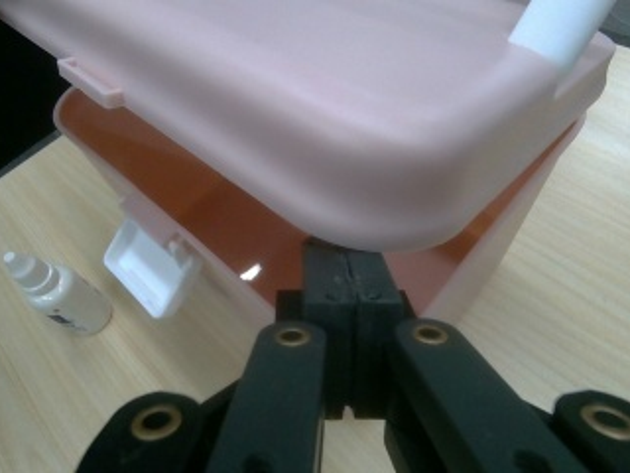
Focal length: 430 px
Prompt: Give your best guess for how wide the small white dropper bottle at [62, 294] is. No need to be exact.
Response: 3 centimeters

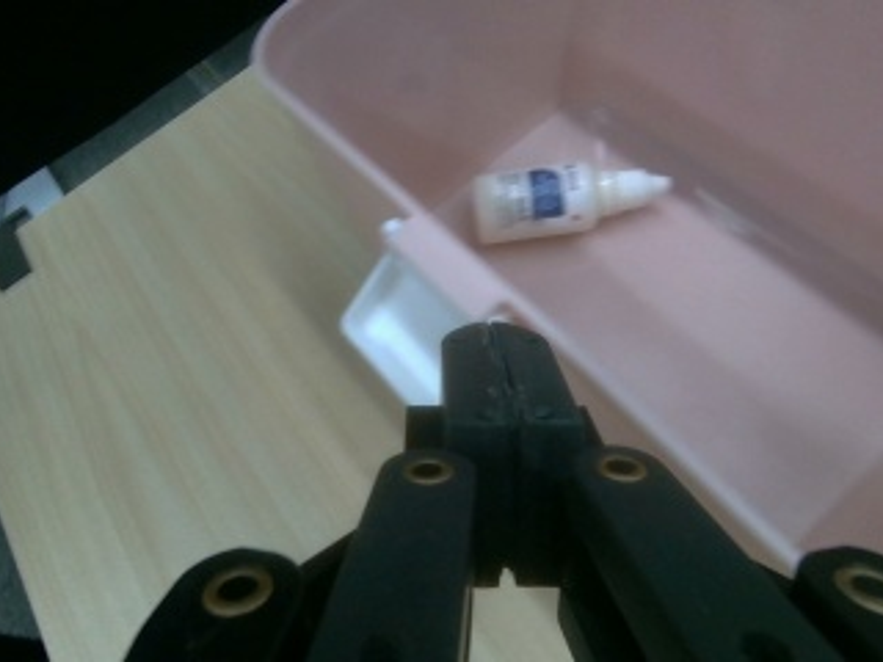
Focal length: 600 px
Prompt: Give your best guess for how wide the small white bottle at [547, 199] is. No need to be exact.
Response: 3 centimeters

